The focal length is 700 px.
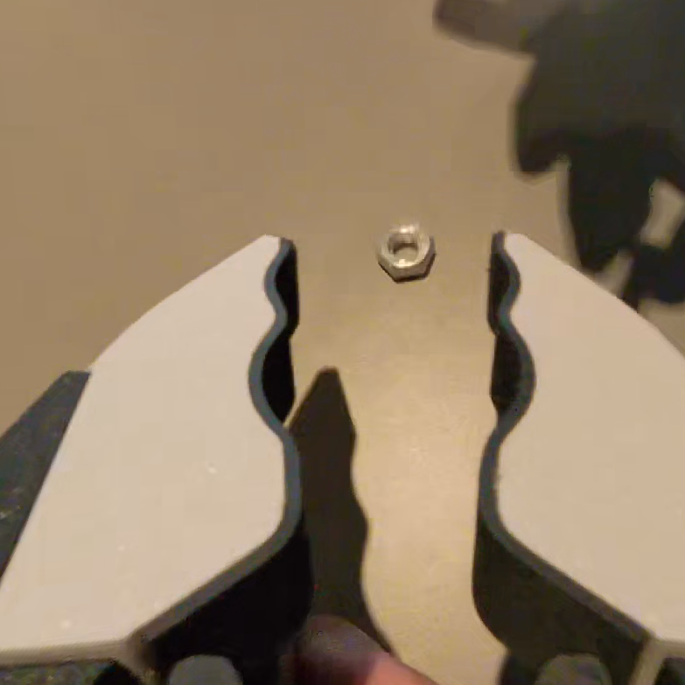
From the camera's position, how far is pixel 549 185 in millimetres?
190

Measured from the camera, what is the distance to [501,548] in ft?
0.235

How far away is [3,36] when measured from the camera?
25.0cm

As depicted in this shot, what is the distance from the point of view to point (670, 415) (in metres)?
0.086

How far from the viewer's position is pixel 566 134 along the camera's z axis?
0.644ft

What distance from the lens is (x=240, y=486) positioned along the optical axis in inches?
3.15

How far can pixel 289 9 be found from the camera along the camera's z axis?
0.235m
